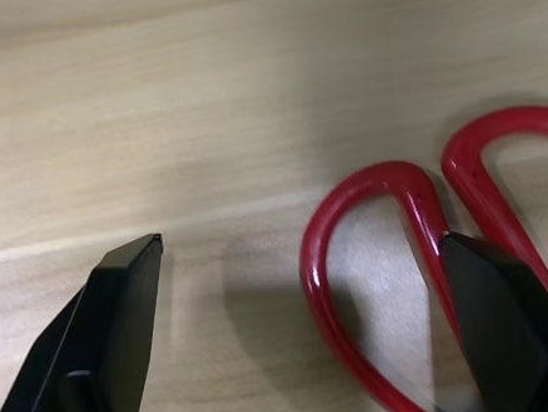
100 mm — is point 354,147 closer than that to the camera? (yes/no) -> no
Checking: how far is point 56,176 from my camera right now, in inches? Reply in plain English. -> The distance between the lens and point 56,176 is 6.0 in.
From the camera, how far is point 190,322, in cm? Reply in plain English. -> Point 190,322 sits 14.1 cm from the camera.
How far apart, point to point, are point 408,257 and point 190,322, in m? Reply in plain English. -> Measured in 3D, the distance from point 408,257 to point 190,322 is 0.065 m.
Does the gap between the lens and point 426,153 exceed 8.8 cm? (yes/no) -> yes
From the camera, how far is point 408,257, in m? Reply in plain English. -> The distance from the camera to point 408,257 is 0.141 m.
